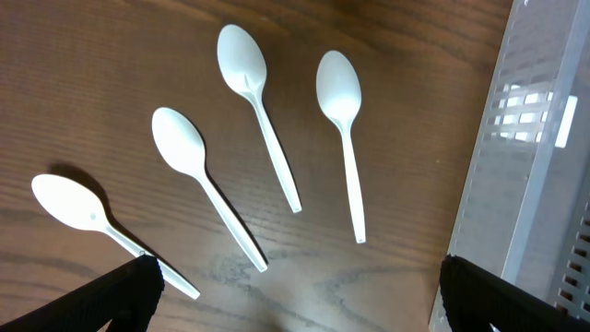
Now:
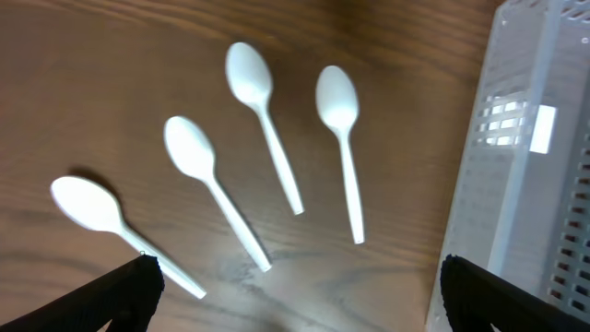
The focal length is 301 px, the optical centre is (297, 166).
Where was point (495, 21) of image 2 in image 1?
[515, 1]
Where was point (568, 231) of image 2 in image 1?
[583, 230]
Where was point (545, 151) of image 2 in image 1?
[563, 145]
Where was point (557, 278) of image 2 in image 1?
[568, 279]
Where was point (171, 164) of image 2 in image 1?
[158, 159]
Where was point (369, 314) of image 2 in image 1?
[370, 315]
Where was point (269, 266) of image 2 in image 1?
[266, 266]
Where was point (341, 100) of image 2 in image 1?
[343, 90]
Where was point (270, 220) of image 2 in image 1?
[266, 219]
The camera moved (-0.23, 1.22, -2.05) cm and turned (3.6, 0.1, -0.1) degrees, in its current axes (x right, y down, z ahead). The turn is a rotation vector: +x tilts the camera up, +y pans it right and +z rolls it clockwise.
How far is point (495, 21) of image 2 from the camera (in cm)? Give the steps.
Same point in image 1: (515, 1)
Lens distortion: small
With the camera's turn undone = (515, 1) rotated by (-3.6, -0.1, 0.1) degrees = (508, 25)
Disparity in x = 508 - 495 = 13 px
Pixels from centre = 508 - 297 = 211 px
Depth = (focal length * move right - pixels from centre * move ahead) / disparity = (301 * (-0.23) - 211 * (-2.05)) / 13 = (-69.23 - (-432.55)) / 13 = 363.32 / 13 = 27.9 cm
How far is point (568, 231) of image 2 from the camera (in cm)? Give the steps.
Same point in image 1: (583, 230)
Lens distortion: small
With the camera's turn undone = (583, 230) rotated by (-3.6, -0.1, 0.1) degrees = (586, 250)
Disparity in y = 250 - 231 = 19 px
Pixels from centre = 250 - 166 = 84 px
Depth = (focal length * move down - pixels from centre * move ahead) / disparity = (301 * 1.22 - 84 * (-2.05)) / 19 = (367.22 - (-172.2)) / 19 = 539.42 / 19 = 28.4 cm
